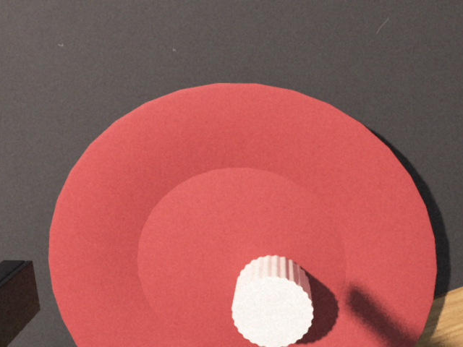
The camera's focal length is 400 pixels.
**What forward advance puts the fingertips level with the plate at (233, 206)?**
0.140 meters

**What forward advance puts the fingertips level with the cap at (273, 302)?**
0.112 meters

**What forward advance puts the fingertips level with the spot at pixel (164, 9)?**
0.149 meters

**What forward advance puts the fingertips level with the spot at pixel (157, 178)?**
0.138 meters

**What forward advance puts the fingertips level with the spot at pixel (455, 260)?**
0.141 meters

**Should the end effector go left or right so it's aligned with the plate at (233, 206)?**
Left

